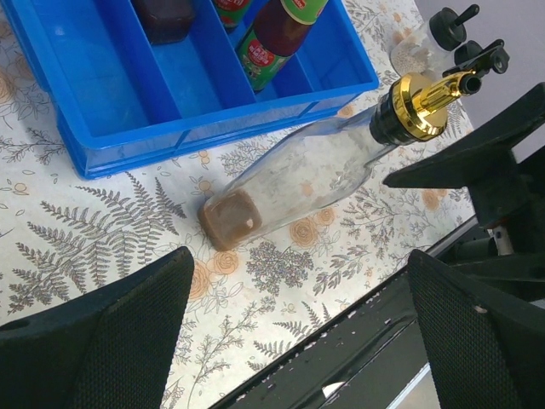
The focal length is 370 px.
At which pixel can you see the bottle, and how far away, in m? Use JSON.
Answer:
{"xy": [310, 174], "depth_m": 0.237}

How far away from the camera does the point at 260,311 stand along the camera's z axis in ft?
1.267

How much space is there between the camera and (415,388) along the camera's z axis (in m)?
0.451

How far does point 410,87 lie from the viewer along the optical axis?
6.89 inches

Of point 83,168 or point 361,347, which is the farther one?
point 361,347

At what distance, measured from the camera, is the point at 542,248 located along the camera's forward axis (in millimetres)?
213

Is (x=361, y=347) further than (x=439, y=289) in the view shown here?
Yes

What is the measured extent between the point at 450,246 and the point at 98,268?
485mm

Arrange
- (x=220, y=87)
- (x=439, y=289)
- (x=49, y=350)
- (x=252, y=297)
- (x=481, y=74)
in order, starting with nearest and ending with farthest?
(x=49, y=350) < (x=439, y=289) < (x=481, y=74) < (x=252, y=297) < (x=220, y=87)

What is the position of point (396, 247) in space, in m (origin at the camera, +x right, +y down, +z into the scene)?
(0.177, 0.061, 0.507)

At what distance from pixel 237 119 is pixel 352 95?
156 mm

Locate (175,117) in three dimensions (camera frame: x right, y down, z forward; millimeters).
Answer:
(-86, -79, 341)

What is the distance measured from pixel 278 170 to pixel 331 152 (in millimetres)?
44

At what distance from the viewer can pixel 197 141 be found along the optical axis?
14.96 inches

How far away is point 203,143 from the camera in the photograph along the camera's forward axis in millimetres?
389

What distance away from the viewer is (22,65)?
0.345 metres

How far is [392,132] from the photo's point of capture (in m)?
0.184

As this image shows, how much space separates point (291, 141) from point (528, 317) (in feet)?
0.614
